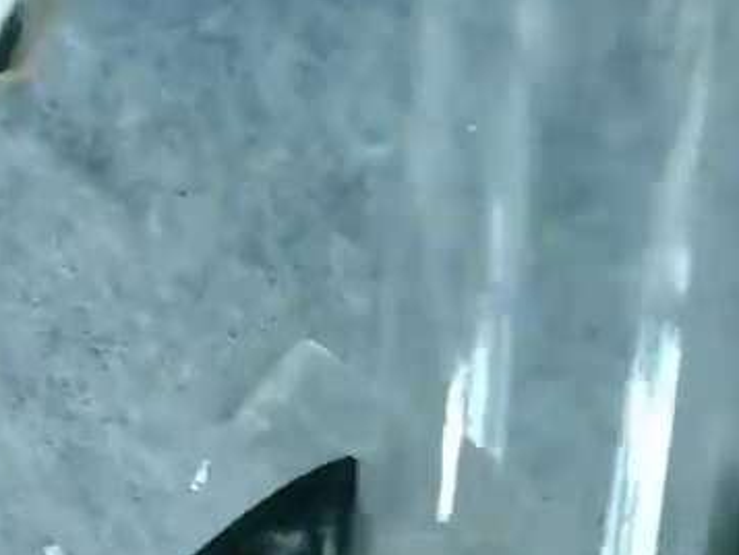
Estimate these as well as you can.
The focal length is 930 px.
Prompt: Between point (44, 535) and point (396, 183), what's the distance? [mm]
Response: Estimated: 115 millimetres.

Prompt: How far from the camera would you say point (307, 73) is? [mm]
Response: I'd say 170 millimetres.

Prompt: 300 millimetres — is point (464, 92) closer than that to the camera?
Response: yes

Prompt: Any idea how far point (464, 92) is from point (247, 224)? [mm]
Response: Just about 49 millimetres.

Prompt: Am I right that point (464, 201) is closer to the camera than point (44, 535), or not?
Response: yes

Prompt: How far away from the viewer does point (114, 336) sit? [mm]
Response: Estimated at 195 millimetres.

Prompt: How long would a straight line from point (307, 73) to point (114, 336) be? [mm]
Response: Around 68 millimetres, point to point.

